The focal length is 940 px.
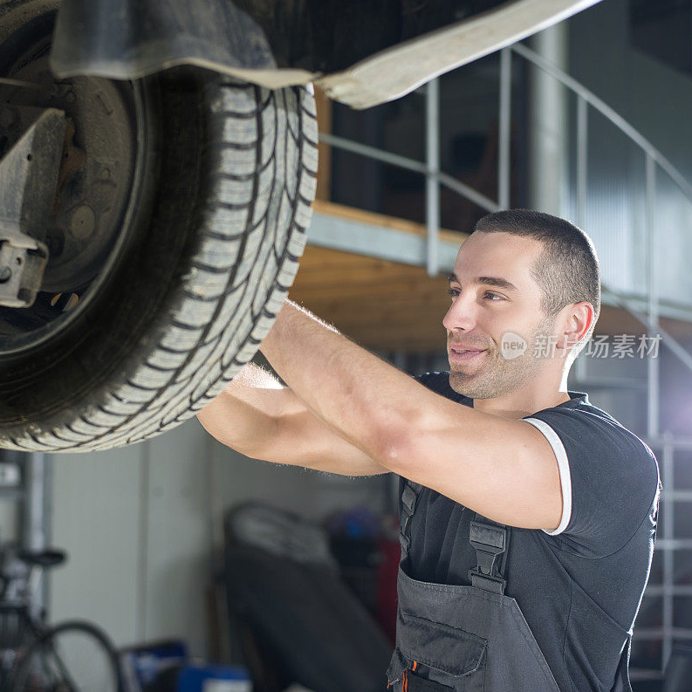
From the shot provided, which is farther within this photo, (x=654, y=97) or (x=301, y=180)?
(x=654, y=97)

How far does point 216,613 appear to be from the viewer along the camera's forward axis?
5.63 metres

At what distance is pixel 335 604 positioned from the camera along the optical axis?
5215 mm

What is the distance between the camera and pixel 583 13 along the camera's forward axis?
5.34 m

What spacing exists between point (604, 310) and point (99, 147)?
3.80 metres

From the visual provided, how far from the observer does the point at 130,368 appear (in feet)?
2.80

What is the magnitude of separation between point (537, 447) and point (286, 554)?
185 inches

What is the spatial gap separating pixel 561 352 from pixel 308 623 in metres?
3.98

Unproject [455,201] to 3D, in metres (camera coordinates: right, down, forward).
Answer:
(0.72, -0.95, 6.22)

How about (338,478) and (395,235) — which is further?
(338,478)

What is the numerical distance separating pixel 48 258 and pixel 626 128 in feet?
12.0

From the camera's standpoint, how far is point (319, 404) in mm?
1085

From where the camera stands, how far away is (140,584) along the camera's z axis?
17.8 ft

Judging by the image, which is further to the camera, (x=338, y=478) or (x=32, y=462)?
(x=338, y=478)

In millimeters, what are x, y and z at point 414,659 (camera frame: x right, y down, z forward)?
(94, 434, 1309)

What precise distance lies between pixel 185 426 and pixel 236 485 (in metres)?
0.60

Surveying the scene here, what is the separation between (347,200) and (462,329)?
17.2 ft

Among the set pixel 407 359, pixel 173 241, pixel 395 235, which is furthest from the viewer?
pixel 407 359

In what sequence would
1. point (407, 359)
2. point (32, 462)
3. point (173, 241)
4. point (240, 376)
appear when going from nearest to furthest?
point (173, 241) < point (240, 376) < point (32, 462) < point (407, 359)

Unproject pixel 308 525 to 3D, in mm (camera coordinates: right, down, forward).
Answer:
(-240, 1148, 6028)

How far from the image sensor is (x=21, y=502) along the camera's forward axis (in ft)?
15.1

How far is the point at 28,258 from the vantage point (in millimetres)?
940

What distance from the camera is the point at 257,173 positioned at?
850 millimetres
